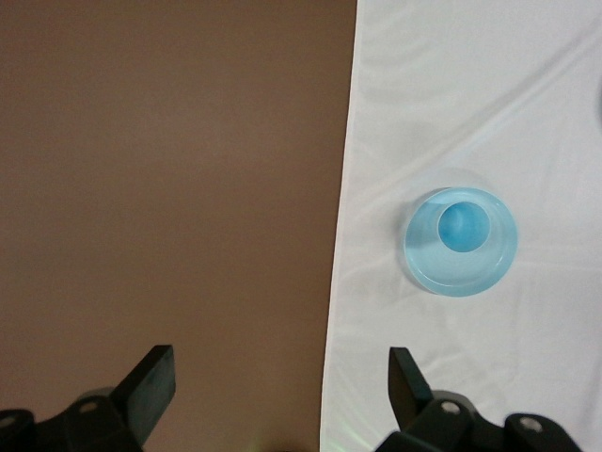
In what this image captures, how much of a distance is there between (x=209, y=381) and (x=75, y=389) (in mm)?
258

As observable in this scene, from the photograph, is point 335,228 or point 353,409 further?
point 353,409

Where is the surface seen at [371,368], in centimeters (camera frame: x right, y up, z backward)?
(12.0, -24.7, -64.9)

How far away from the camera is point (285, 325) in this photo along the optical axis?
2.113 ft

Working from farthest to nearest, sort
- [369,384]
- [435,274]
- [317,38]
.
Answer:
[369,384] → [435,274] → [317,38]

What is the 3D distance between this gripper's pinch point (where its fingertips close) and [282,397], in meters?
0.559

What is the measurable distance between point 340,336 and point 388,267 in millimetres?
148

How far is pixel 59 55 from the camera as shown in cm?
59.0

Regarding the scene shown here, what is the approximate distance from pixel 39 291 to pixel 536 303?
0.875 meters

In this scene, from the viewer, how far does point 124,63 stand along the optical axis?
1.928 ft

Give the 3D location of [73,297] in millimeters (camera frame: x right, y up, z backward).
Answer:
(-416, -121, -653)

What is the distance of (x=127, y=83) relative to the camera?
592 millimetres

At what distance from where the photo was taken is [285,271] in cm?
62.9

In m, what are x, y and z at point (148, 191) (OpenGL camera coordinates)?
(-0.265, 0.065, -0.618)

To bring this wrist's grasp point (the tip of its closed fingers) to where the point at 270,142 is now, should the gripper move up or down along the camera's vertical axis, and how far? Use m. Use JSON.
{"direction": "up", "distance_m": 0.205}

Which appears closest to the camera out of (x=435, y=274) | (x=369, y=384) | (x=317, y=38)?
(x=317, y=38)

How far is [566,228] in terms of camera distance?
23.43 inches

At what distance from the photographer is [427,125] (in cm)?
58.0

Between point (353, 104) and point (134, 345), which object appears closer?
point (353, 104)

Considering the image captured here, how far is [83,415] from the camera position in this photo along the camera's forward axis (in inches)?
3.97

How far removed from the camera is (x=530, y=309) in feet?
2.029

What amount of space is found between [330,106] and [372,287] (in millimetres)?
308

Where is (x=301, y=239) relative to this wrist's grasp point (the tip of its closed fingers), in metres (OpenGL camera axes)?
(0.006, 0.046, -0.455)

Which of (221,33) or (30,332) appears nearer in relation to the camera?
(221,33)

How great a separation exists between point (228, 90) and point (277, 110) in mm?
87

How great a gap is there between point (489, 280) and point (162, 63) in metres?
0.646

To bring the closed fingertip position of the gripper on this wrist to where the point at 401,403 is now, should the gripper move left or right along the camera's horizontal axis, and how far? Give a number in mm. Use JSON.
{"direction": "right", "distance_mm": 45}
